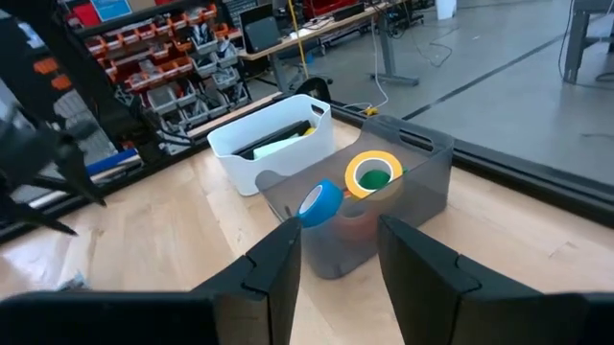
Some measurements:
Question: Check whether the surface at (277, 69) lies at a greater depth than the surface at (185, 80). True or false?
Answer: true

Question: How distant is the surface at (185, 80) from the surface at (431, 112)?
Answer: around 1.86 metres

Question: Say the depth of the surface at (229, 104).
Answer: around 2.29 metres

Question: what is distance of the surface at (431, 112) to the camera
Answer: around 2.43 metres

Question: Find the real distance, not the image one, between the surface at (229, 104) and the surface at (179, 257).
Answer: around 2.02 metres

